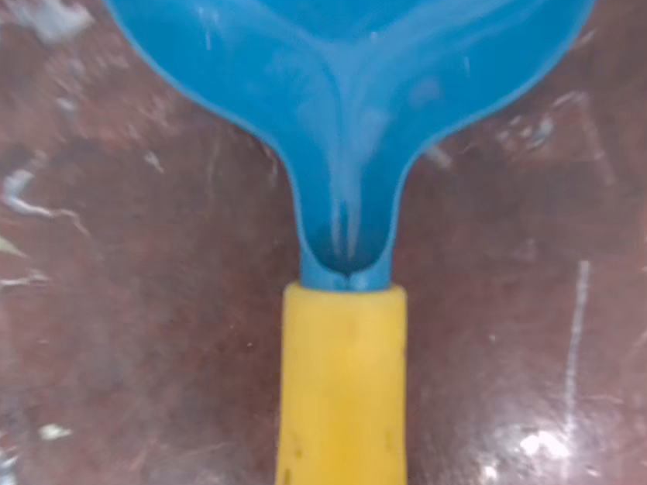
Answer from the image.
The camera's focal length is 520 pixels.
Please report the distance between the lens and the surface at x=544, y=251. Use a full sentence.
Answer:
By my estimate, the surface at x=544, y=251 is 108 millimetres from the camera.
What's the distance to the surface at x=15, y=270 from the camera position? Use a full sentence.
Answer:
From where the picture was taken, the surface at x=15, y=270 is about 111 millimetres away.
What distance separates the surface at x=15, y=270 from the surface at x=544, y=251? Use a full sentence.
Answer:
The vector from the surface at x=15, y=270 to the surface at x=544, y=251 has a length of 110 millimetres.
Quick one: depth of the surface at x=603, y=277? Use a full sentence.
Answer:
Looking through the camera, the surface at x=603, y=277 is about 108 millimetres away.
Between the surface at x=13, y=32 and the surface at x=603, y=277, how far is it? Use a full sentence.
Answer:
Going straight from the surface at x=603, y=277 to the surface at x=13, y=32 covers 128 millimetres.
Kindly provide the distance between the surface at x=98, y=411 and the surface at x=160, y=398. Use a full sentence.
Answer:
The distance of the surface at x=98, y=411 from the surface at x=160, y=398 is about 14 millimetres.
Estimate depth: the surface at x=160, y=398. Use a full sentence.
Answer:
From the lens, the surface at x=160, y=398 is about 111 millimetres away.
